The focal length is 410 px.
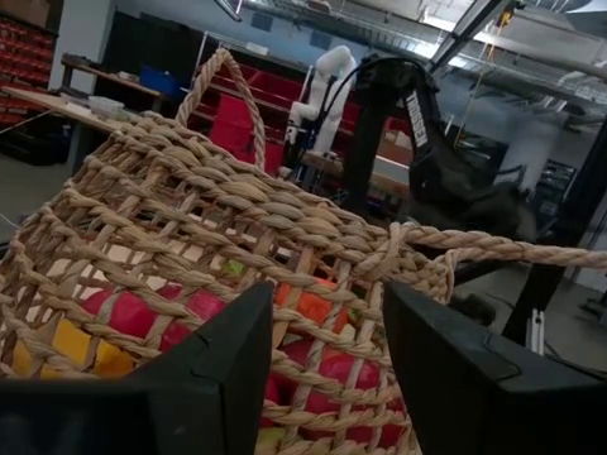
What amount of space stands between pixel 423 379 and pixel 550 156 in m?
5.352

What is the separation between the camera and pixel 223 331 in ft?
0.242

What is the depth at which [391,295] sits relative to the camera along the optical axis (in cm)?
9.9

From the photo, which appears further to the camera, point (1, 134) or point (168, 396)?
point (1, 134)

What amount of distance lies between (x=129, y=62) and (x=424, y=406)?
479.9cm

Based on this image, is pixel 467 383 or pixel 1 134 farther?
pixel 1 134

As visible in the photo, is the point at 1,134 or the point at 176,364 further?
the point at 1,134

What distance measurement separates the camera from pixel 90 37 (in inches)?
160.57

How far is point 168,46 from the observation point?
4144mm

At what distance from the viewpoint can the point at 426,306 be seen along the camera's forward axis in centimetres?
8.8

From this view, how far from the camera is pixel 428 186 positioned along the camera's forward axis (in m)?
0.553

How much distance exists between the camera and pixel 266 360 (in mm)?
91

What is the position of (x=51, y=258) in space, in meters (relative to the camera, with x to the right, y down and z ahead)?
(-0.112, 0.014, 0.179)

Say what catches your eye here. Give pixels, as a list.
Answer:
- basket [205,253]

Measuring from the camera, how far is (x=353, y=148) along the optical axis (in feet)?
2.341

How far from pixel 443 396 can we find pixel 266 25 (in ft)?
16.088

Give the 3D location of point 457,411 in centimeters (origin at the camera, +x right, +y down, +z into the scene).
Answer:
(2.6, 3.2, 7.0)
